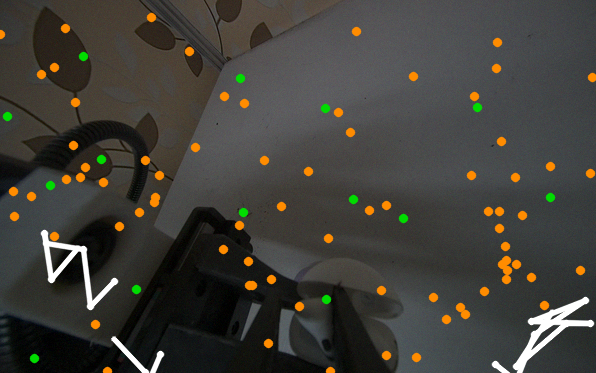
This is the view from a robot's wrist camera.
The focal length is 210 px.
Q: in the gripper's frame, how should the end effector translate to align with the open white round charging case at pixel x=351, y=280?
right by 2 cm and up by 1 cm
